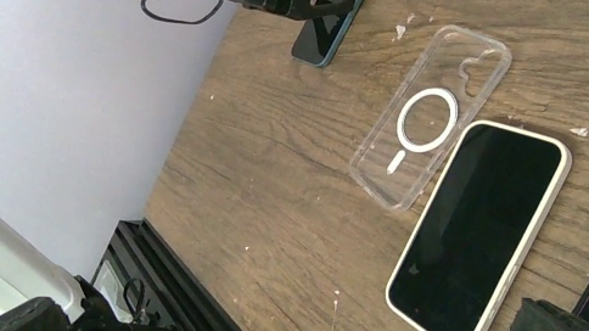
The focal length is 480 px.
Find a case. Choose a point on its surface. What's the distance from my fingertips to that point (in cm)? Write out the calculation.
Where the fingertips would meet: pixel (290, 328), depth ≈ 9.5 cm
Case: pixel (453, 77), depth ≈ 38.3 cm
Ahead = object depth - fingertip depth = 38.3 - 9.5 = 28.8 cm
Right of the fingertips ≈ 13.7 cm
Down from the fingertips ≈ -9.9 cm
Total distance = √(ahead² + right² + down²) = √(28.8² + 13.7² + (-9.9)²) = 33.4 cm
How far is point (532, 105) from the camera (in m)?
0.326
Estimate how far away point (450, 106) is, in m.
0.372
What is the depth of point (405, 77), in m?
0.421
